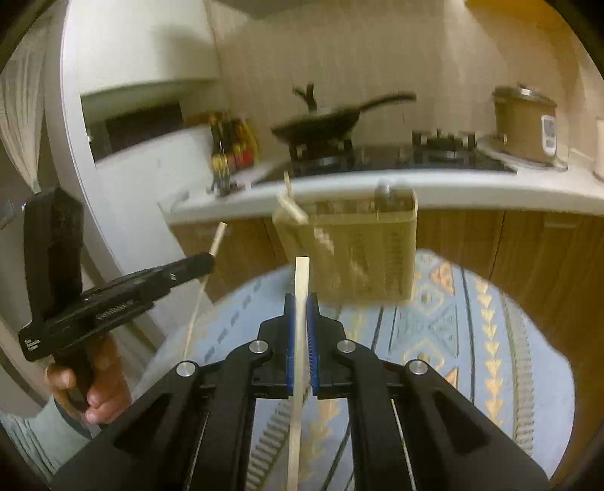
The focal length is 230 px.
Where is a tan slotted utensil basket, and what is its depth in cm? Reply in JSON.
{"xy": [359, 249], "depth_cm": 27.5}
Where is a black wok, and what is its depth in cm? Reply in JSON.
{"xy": [321, 125], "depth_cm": 59.3}
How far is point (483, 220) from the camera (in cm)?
38.9
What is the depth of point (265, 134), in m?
1.04
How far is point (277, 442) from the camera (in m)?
0.18
